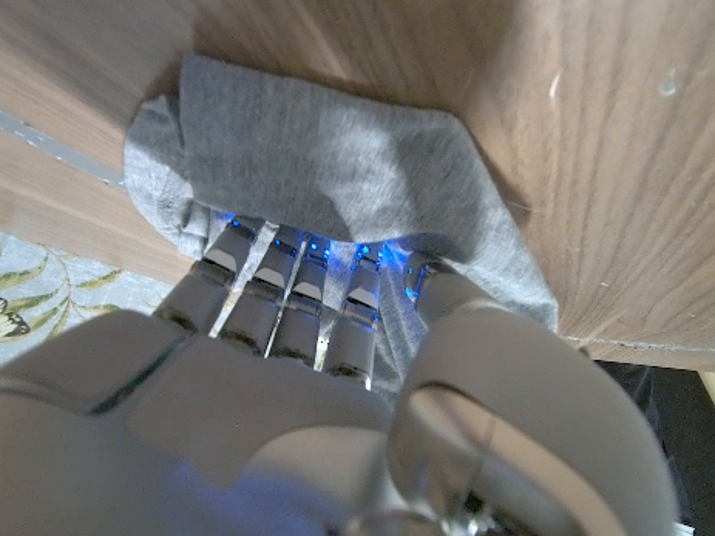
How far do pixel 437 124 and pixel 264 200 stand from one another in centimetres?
6.1

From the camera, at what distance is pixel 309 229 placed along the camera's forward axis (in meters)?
0.127

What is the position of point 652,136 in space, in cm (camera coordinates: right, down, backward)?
(9.5, -3.9, -12.5)

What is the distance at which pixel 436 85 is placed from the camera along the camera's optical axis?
0.108 meters

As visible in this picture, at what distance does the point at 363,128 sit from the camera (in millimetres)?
105

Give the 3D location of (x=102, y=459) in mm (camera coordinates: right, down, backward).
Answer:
(-38, 26, -47)

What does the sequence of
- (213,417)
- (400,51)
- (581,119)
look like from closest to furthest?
(213,417) → (400,51) → (581,119)

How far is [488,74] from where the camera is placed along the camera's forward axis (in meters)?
0.104

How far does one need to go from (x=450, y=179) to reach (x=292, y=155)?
0.172ft

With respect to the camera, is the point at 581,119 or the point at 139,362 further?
the point at 581,119

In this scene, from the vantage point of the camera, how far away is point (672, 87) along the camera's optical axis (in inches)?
4.21

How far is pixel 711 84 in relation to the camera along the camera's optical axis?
10.6cm

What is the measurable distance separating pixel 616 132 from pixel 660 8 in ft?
0.137

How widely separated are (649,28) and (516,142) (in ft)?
0.138

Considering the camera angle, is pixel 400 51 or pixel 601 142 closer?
pixel 400 51

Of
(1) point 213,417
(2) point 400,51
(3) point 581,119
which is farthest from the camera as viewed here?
(3) point 581,119

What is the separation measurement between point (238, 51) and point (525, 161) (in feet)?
0.355

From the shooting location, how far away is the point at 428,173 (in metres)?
0.116

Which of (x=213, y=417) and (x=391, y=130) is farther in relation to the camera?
(x=391, y=130)

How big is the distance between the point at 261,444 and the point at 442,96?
0.103m

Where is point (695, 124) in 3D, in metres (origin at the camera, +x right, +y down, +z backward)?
(0.103, -0.041, -0.120)

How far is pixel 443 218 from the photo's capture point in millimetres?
126

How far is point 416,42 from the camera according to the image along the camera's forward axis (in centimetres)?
9.5
